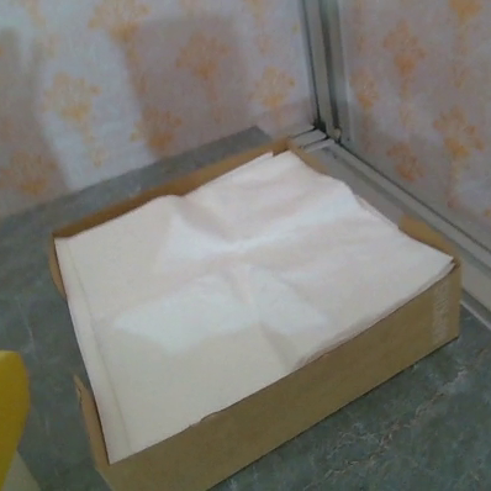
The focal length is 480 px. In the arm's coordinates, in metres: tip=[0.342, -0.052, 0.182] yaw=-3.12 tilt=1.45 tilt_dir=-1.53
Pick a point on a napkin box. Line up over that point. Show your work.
Napkin box: pixel (248, 281)
Going straight down, the gripper lands: below the image
Offset right in the image ≈ -0.034 m
Offset up in the image ≈ 0.162 m
Image right, in the arm's axes = (cos(yaw), sin(yaw)) = (cos(-3.12), sin(-3.12)) = (-1.000, -0.022)
Image up, in the arm's axes = (-sin(yaw), cos(yaw)) = (0.022, -1.000)
Move = offset right * image right + offset up * image up = -0.034 * (-1.000, -0.022) + 0.162 * (0.022, -1.000) = (0.038, -0.161) m
Goal = tip + move = (0.342, -0.052) + (0.038, -0.161) = (0.380, -0.213) m
Distance to move = sqrt(0.038^2 + (-0.161)^2) = 0.165 m
Lined up before moving (within 0.02 m)? 0.165 >= 0.02, so no
